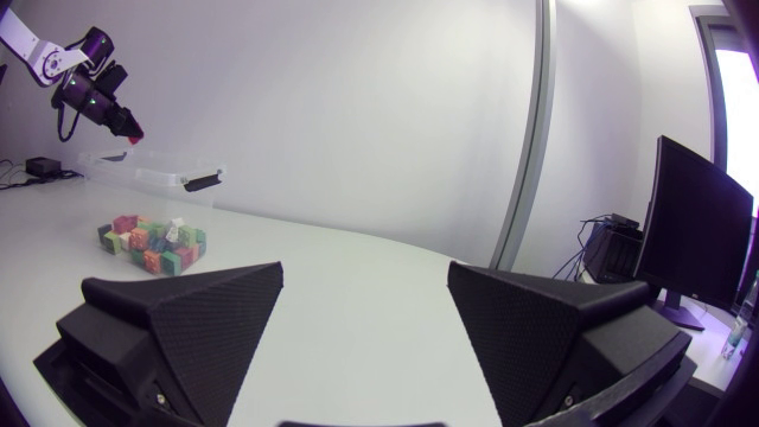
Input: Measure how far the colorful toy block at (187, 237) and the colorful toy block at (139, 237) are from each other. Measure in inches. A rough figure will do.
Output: 4 inches
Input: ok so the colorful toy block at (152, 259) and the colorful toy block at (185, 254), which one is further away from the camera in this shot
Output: The colorful toy block at (185, 254)
